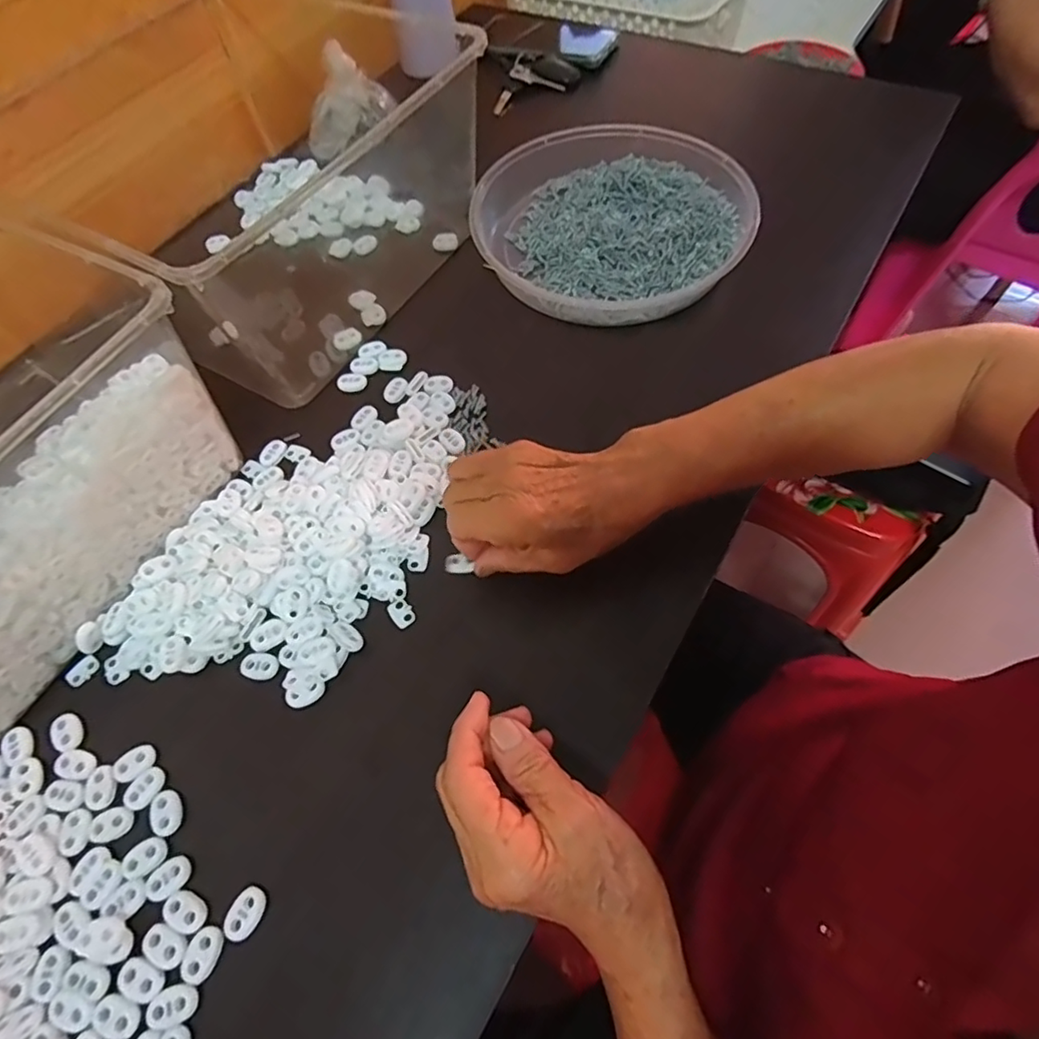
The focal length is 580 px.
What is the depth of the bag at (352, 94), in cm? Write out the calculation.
Endpoints: (312, 155), (382, 86)
Actual span ≈ 10.0 cm
Apparent span = sqrt((382 - 312)^2 + (155 - 86)^2) = 98 px
Distance from the camera = focal length * actual span / apparent span = 580 * 10.0 / 98 = 59.2 cm
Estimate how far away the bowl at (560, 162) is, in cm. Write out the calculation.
Endpoints: (468, 221), (761, 221)
Actual span ≈ 25.3 cm
Apparent span = 761 - 468 = 293 px
Distance from the camera = focal length * actual span / apparent span = 580 * 25.3 / 293 = 50.1 cm
